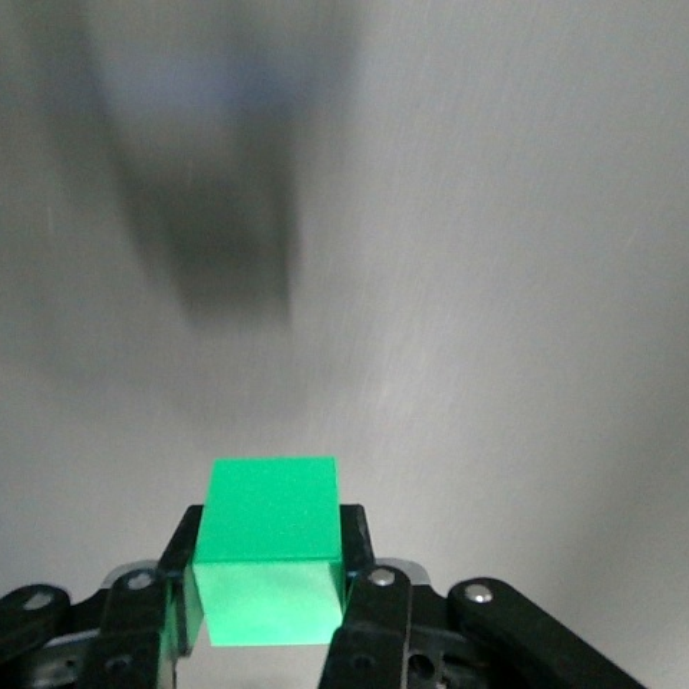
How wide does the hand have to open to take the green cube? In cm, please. Approximately 3.4 cm
